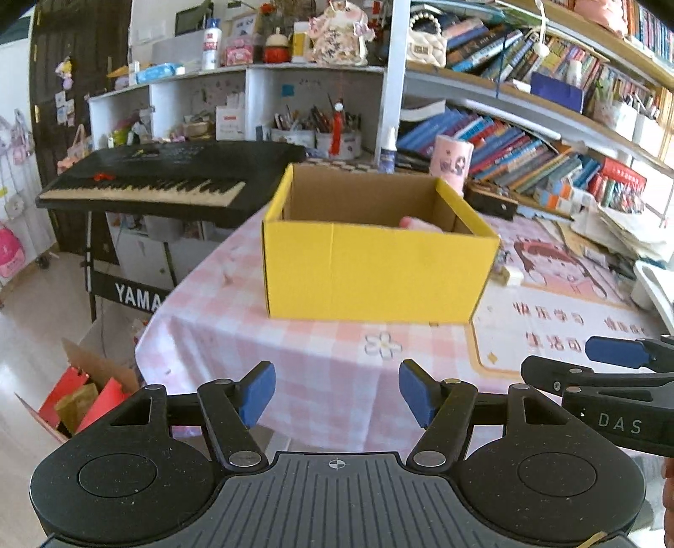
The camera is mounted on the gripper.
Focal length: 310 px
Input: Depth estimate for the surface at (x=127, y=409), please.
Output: 7.2 centimeters
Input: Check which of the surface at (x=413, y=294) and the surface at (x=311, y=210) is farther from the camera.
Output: The surface at (x=311, y=210)
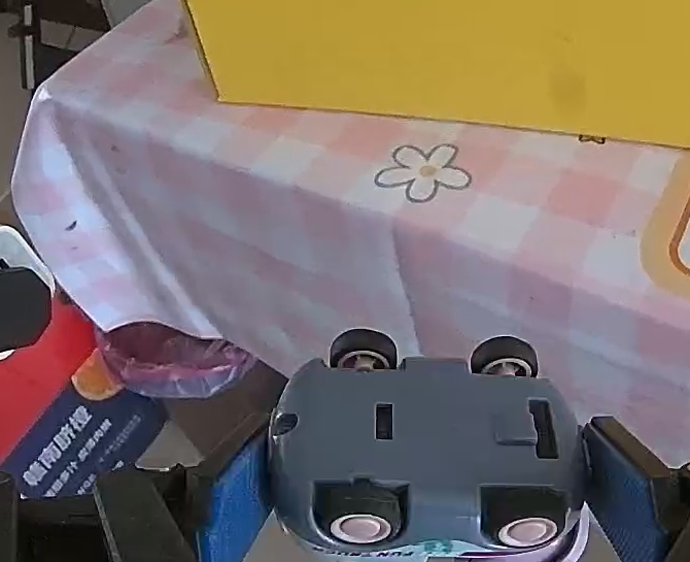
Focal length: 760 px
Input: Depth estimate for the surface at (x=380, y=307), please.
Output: 35.6 centimeters
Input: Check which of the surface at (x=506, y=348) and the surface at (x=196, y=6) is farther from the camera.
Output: The surface at (x=196, y=6)
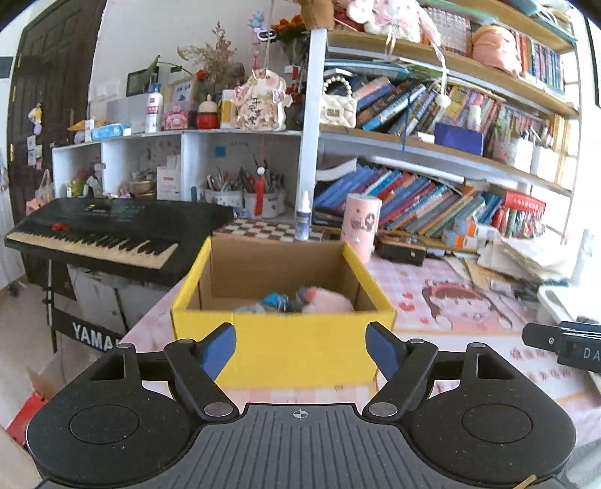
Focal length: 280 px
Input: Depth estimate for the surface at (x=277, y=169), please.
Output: 99.3 centimeters
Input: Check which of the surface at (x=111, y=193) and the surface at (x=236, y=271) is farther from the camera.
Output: The surface at (x=111, y=193)
